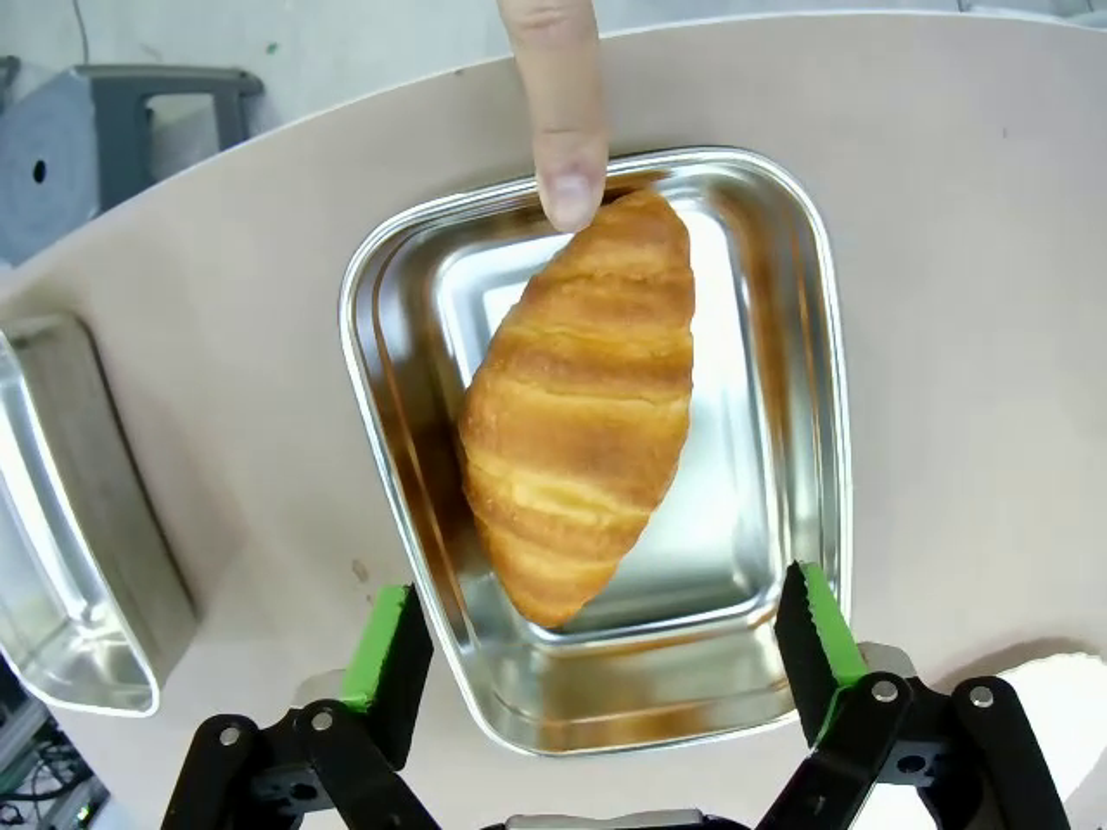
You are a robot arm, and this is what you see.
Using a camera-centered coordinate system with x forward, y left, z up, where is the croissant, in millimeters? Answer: (173, -8, 5)
